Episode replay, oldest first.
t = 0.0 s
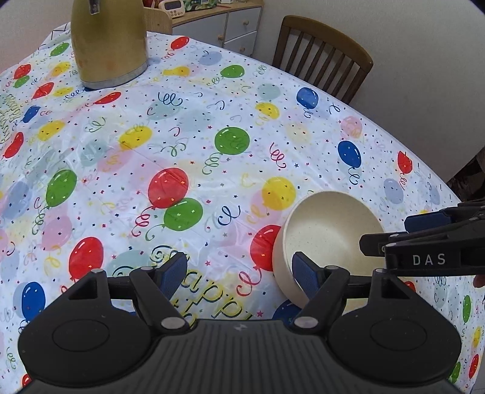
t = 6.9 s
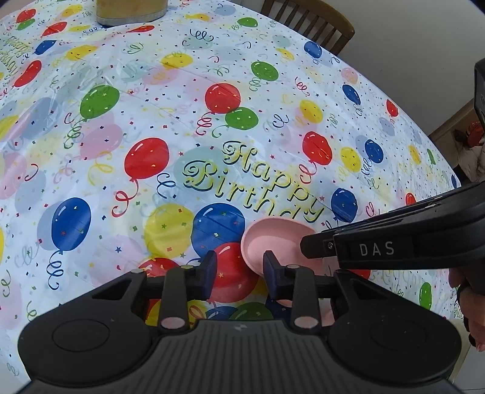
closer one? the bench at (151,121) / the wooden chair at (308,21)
bench

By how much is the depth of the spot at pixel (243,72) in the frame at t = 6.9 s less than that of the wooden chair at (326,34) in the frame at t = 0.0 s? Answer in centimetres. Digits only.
43.2

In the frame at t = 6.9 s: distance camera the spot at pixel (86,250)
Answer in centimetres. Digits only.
14.5

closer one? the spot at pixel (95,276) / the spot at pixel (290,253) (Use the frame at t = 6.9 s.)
spot at pixel (95,276)

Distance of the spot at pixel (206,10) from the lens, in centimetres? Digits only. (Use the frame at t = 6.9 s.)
33.6

